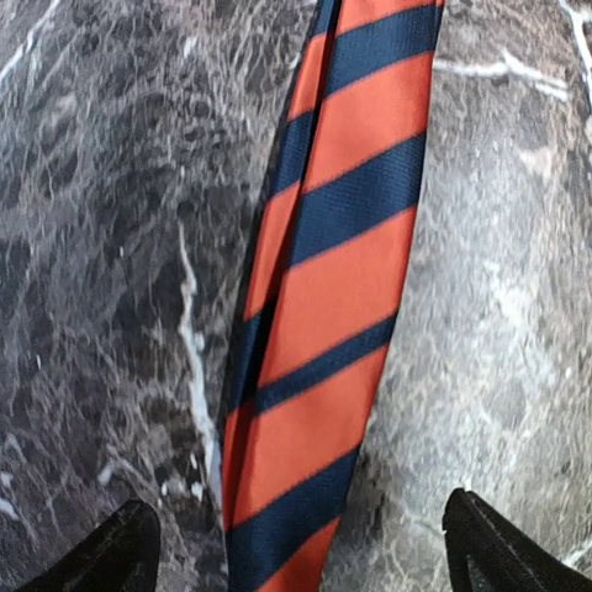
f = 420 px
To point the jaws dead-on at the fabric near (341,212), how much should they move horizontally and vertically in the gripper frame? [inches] Right 0.4 in, up 2.4 in
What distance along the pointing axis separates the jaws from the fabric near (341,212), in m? Around 0.055 m
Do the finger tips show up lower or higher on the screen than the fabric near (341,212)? Lower
